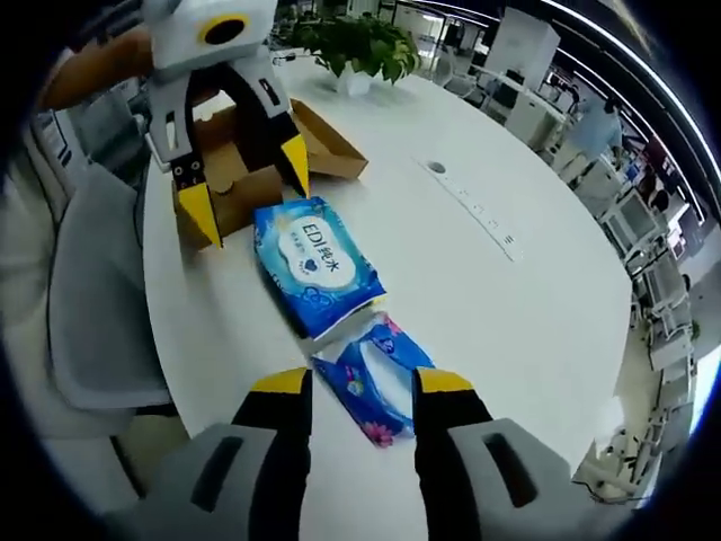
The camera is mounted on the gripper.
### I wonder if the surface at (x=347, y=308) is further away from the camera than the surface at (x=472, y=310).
No

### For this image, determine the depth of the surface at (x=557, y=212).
48.3 cm

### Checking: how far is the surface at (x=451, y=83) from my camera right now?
195.9 cm

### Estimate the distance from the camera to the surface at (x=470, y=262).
35.3 cm

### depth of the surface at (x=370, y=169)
43.0 cm

